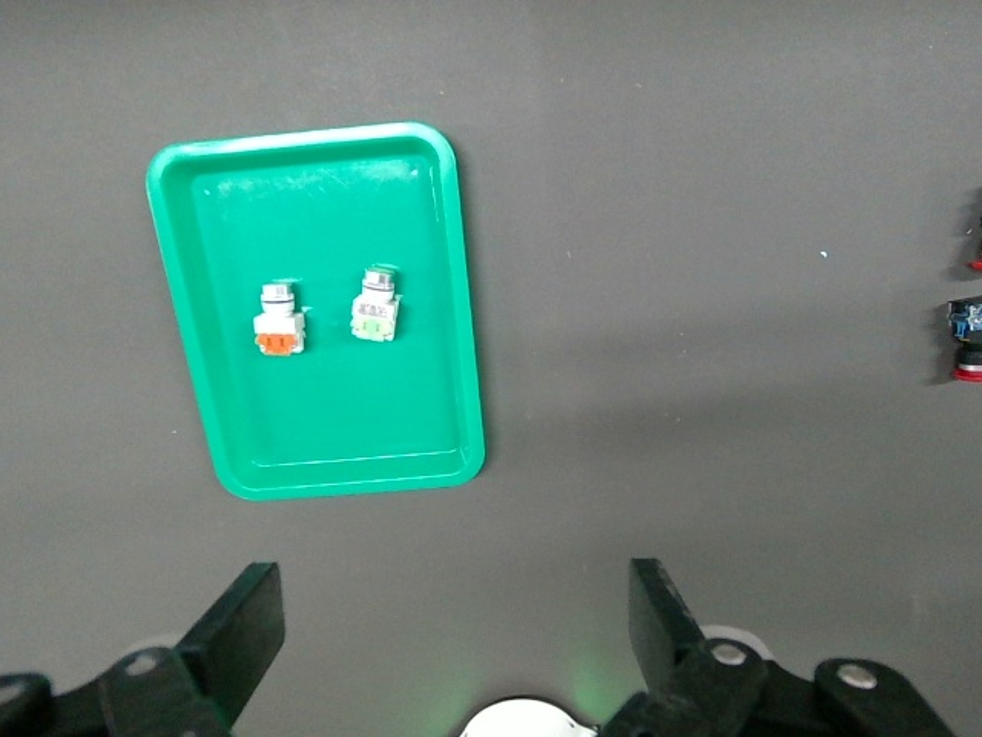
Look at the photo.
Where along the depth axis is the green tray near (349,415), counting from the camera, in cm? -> 58.8 cm
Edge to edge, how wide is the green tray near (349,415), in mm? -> 263 mm
